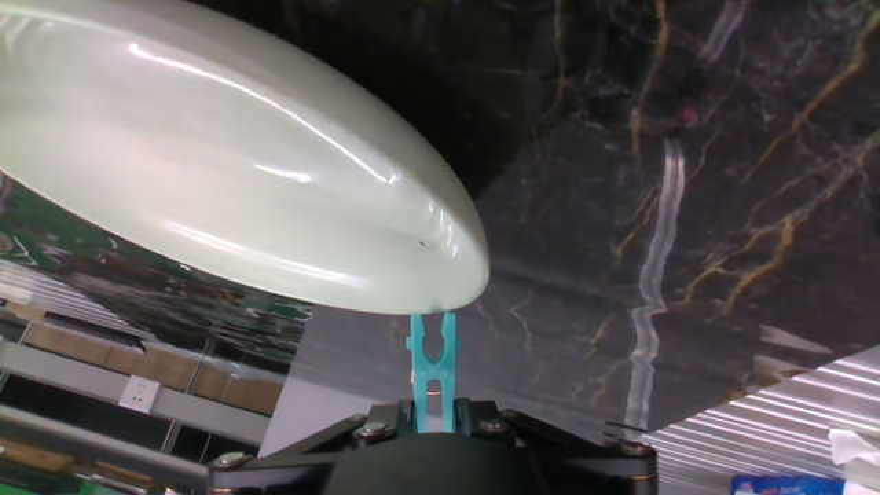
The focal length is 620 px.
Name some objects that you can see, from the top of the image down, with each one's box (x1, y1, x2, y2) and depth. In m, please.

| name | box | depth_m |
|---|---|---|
| white bowl | [0, 0, 490, 314] | 0.238 |
| white power outlet | [118, 375, 161, 414] | 1.861 |

